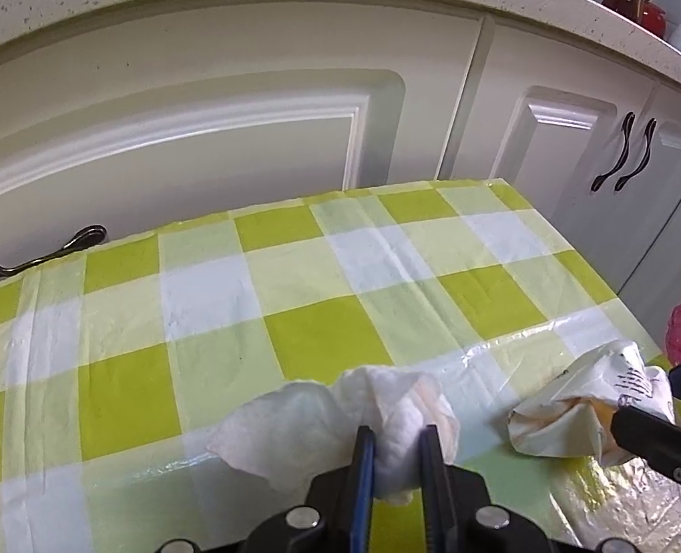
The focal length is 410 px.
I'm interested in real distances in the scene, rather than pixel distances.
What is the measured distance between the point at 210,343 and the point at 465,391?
138 millimetres

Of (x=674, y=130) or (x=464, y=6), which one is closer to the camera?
(x=464, y=6)

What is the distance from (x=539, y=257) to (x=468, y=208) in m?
0.073

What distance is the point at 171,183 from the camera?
0.952 feet

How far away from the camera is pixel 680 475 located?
0.090 meters

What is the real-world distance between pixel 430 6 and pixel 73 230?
312mm

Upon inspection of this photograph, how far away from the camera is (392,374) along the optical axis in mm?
124

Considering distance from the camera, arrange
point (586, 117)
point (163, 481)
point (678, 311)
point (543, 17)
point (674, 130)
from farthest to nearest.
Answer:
point (674, 130) → point (586, 117) → point (678, 311) → point (543, 17) → point (163, 481)

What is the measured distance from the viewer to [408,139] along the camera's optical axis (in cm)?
34.3

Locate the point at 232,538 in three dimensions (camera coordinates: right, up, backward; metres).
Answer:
(-0.049, -0.105, -0.141)

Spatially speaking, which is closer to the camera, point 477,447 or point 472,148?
point 477,447

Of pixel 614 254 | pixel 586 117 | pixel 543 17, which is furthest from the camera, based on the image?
pixel 614 254

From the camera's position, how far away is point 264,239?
27.7 centimetres

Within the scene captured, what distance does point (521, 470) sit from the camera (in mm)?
168

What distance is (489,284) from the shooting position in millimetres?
262

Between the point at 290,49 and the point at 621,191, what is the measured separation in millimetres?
525

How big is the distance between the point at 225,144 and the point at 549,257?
26.0 centimetres

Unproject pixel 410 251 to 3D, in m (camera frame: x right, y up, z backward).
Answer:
(0.048, 0.017, -0.279)

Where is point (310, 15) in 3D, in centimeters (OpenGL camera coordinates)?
(-2.6, 17.6, -23.5)

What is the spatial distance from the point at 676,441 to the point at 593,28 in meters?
0.344

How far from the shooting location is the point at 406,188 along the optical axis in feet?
1.117

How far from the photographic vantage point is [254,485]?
0.159 m

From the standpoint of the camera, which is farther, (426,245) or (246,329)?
(426,245)
